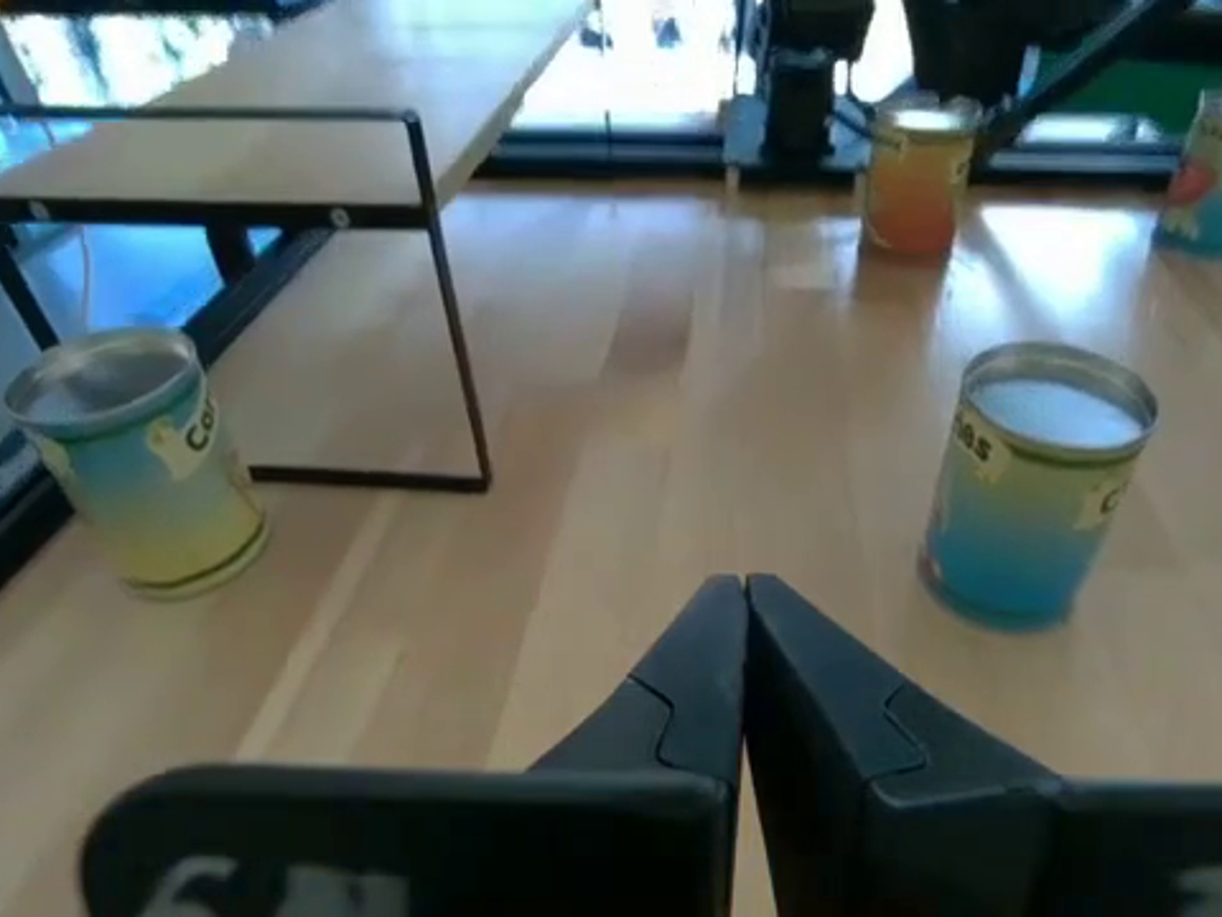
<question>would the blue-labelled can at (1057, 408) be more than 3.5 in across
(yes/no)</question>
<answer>no</answer>
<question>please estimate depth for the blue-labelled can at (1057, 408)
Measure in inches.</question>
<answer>approx. 11.8 in</answer>
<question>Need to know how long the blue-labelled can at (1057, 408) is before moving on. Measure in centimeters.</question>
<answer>approx. 11.5 cm</answer>
